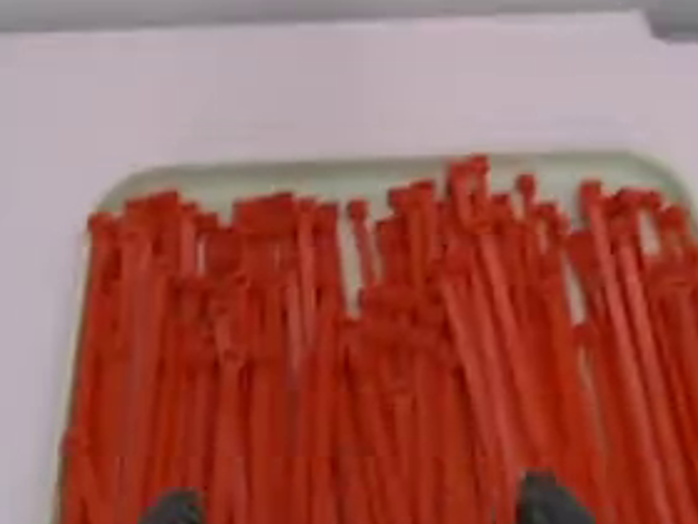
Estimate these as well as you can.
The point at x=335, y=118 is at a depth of 48 centimetres.
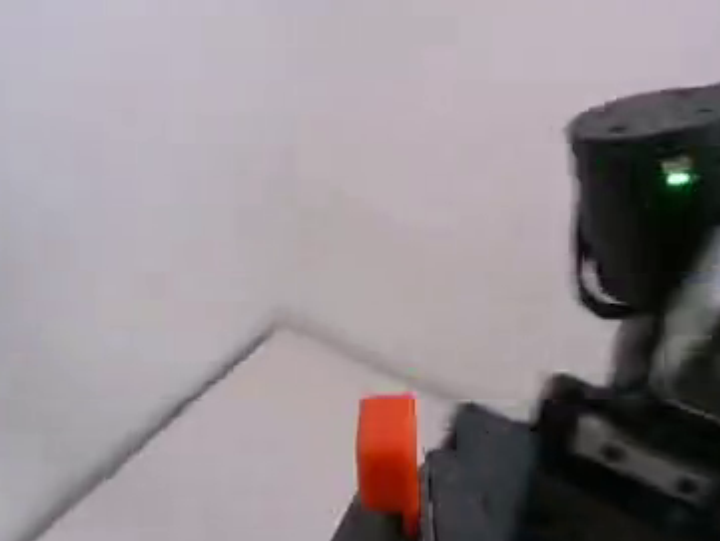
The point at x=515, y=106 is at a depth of 88 centimetres.
